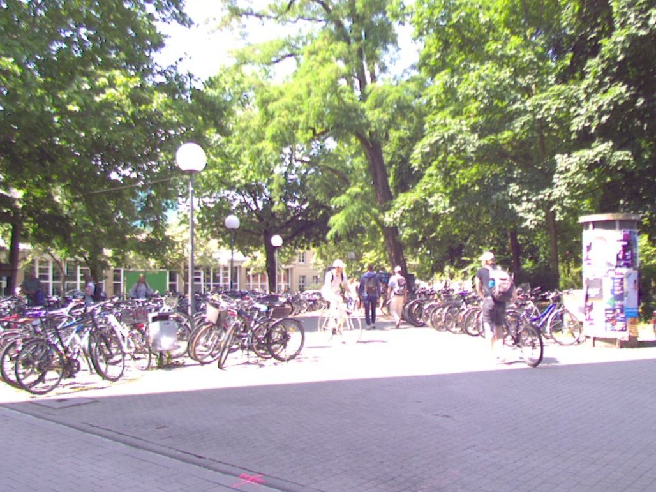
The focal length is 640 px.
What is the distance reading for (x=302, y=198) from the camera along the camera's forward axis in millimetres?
45406

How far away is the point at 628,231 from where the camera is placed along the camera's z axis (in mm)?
11838

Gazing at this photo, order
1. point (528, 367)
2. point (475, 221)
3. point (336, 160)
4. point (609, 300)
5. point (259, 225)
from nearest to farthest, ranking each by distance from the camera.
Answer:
point (528, 367) → point (609, 300) → point (475, 221) → point (336, 160) → point (259, 225)

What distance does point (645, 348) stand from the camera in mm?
11196

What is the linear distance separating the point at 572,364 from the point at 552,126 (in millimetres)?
10427

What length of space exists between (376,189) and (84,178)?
16001 millimetres

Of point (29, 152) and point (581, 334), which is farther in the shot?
point (29, 152)

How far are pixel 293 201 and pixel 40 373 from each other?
111ft

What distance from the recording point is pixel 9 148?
22.6 m

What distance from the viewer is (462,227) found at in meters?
18.7

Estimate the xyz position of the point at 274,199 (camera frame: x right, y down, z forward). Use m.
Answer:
(-3.42, -2.91, 41.78)

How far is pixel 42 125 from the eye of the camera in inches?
912

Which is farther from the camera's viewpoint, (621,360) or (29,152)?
(29,152)

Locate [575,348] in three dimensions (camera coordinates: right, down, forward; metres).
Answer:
(4.53, 1.83, 11.39)

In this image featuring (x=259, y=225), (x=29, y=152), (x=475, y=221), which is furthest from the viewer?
(x=259, y=225)

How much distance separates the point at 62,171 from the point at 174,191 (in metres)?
8.26

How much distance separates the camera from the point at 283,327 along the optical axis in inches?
433

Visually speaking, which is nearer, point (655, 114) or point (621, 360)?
point (621, 360)

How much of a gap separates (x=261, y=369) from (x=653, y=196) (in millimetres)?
9937

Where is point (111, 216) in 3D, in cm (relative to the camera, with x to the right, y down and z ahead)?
(-791, -102, 2368)

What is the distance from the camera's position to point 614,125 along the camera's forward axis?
14.2 metres

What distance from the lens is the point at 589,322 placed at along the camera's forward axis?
13390 mm

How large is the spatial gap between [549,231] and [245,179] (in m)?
20.7
